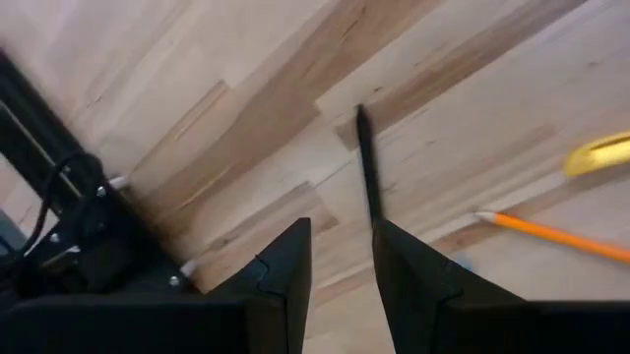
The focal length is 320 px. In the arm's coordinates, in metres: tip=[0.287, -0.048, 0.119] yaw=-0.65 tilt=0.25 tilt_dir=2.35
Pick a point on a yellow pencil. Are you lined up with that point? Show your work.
Yellow pencil: at (608, 251)
Spot straight below the gripper: (376, 153)
Error right in the image ≈ 0.149 m
Error up in the image ≈ -0.054 m
Image right, in the arm's axes = (cos(yaw), sin(yaw)) = (cos(-0.65), sin(-0.65)) = (0.796, -0.605)
Image up, in the arm's axes = (-sin(yaw), cos(yaw)) = (0.605, 0.796)
Move = error right * image right + error up * image up = 0.149 * (0.796, -0.605) + (-0.054) * (0.605, 0.796) = (0.086, -0.133) m
Target = tip + move = (0.287, -0.048) + (0.086, -0.133) = (0.373, -0.181) m
Distance to move = sqrt(0.086^2 + (-0.133)^2) = 0.158 m
Lined up (within 0.02 m)? 0.158 >= 0.02, so no
